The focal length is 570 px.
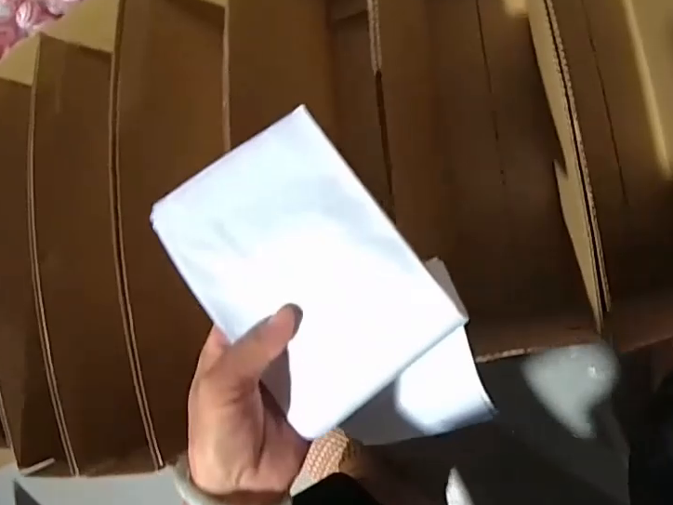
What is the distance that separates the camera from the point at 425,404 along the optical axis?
43.4cm

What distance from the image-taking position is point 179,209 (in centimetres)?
33.6

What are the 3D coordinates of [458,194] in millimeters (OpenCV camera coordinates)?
(153, -73, 707)

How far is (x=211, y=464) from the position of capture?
286 millimetres

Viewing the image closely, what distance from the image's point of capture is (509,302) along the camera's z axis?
0.680 m

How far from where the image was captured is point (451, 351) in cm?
41.7

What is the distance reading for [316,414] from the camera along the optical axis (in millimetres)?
316

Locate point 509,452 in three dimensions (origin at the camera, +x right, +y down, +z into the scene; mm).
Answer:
(216, 264, 693)

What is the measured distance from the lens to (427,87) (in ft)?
2.344

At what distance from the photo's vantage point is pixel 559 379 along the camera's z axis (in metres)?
0.660

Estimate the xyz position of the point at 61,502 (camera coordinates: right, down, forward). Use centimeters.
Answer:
(-53.5, 41.4, 87.5)

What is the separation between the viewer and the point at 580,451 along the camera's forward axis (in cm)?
63.8
